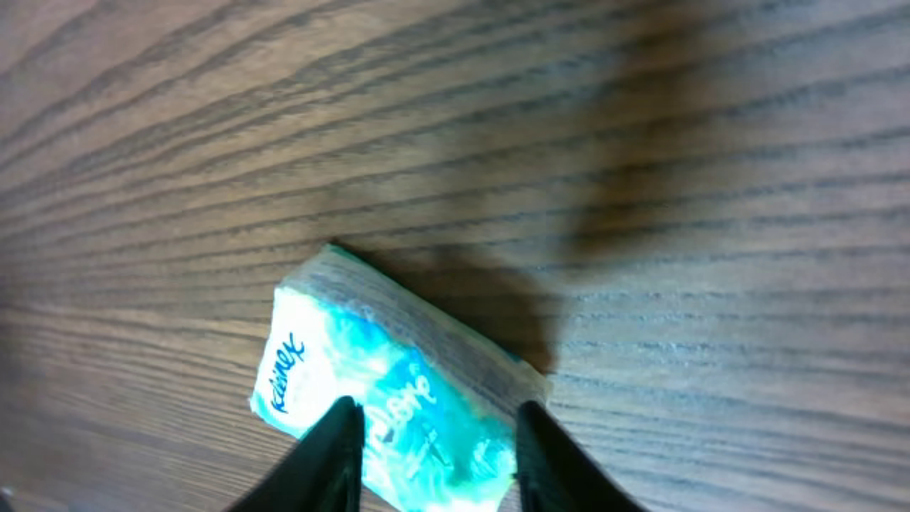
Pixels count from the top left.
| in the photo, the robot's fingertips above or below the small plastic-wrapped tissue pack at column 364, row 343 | Below. |
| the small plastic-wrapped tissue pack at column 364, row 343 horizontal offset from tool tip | 2.0 centimeters left. |
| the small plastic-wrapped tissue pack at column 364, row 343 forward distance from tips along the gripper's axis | 1.7 centimeters. |
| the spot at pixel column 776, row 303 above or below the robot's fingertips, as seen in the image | Above. |
